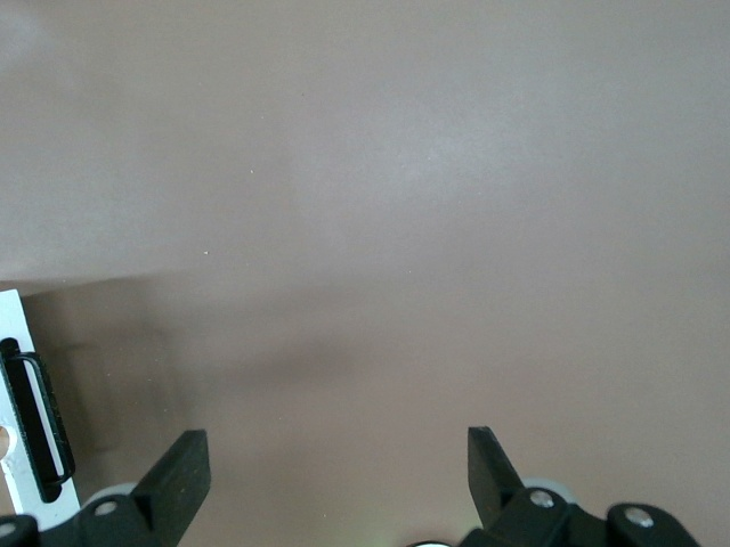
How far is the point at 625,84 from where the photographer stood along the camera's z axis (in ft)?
1.981

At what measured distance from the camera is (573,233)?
0.633 metres

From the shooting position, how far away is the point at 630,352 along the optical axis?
2.155 ft

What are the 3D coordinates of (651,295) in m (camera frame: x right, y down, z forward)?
(0.418, 0.030, 0.644)

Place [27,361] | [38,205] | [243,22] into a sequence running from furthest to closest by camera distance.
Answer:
1. [38,205]
2. [243,22]
3. [27,361]

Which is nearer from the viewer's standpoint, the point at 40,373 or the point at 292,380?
the point at 40,373

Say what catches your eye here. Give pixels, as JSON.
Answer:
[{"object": "black wire handle", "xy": [40, 422]}]

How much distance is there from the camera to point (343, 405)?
2.222 feet

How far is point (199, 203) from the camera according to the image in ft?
2.093

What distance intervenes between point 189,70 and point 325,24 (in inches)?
7.85

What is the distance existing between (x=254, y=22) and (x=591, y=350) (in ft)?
2.214

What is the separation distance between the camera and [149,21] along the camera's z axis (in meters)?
0.603

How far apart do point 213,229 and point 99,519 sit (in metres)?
0.580

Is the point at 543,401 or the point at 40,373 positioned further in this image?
the point at 543,401

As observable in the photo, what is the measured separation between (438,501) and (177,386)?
0.448 m

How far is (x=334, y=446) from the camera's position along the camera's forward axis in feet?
2.254

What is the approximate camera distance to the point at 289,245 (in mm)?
644

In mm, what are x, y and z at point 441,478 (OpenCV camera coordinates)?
(116, 319, 691)
